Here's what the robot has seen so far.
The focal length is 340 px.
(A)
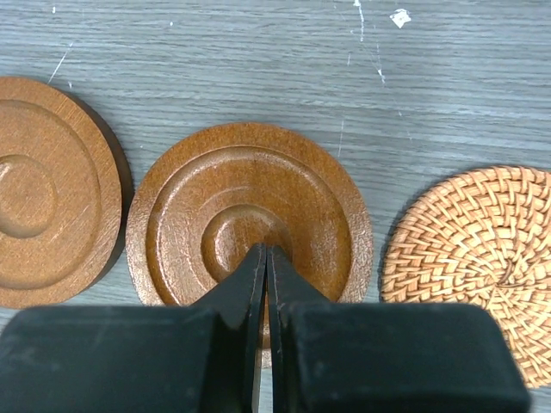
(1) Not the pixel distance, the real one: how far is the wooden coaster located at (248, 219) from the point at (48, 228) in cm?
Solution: about 9.8 centimetres
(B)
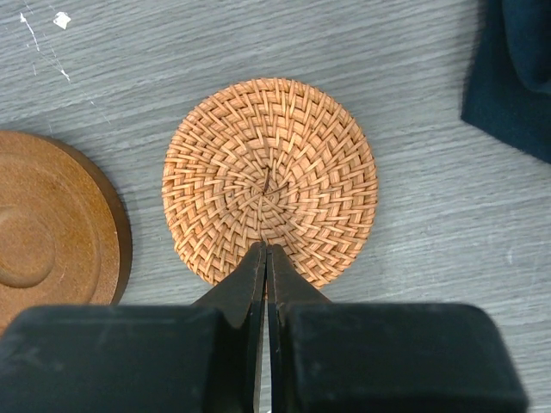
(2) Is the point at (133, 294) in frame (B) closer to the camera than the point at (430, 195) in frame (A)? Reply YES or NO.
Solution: NO
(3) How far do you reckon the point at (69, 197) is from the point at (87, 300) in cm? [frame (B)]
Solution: about 4.9 centimetres
